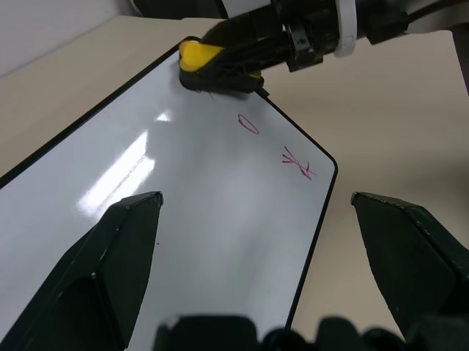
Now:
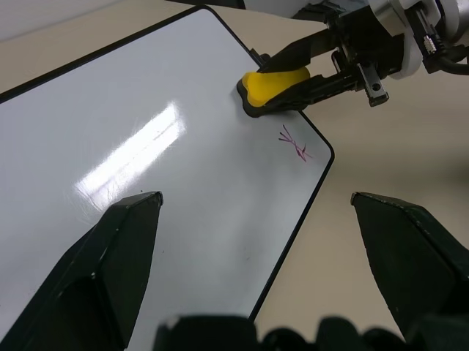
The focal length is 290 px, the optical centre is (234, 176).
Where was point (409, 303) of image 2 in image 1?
on the gripper
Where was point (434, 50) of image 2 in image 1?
moved
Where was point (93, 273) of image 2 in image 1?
on the gripper
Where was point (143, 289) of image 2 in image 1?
on the gripper
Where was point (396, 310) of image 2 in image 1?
on the gripper
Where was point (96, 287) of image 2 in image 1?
on the gripper
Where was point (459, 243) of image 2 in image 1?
on the gripper
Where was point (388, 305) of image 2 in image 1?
on the gripper
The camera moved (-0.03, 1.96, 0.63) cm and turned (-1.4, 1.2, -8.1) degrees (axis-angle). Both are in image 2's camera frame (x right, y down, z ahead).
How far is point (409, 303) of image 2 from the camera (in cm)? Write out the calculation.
Match in image 1: it moves with the camera, so can't triangulate
Depth by eye ≈ 7.2 cm
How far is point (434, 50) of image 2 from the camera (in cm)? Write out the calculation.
Match in image 1: it moved, so can't triangulate
Depth by eye ≈ 17.0 cm
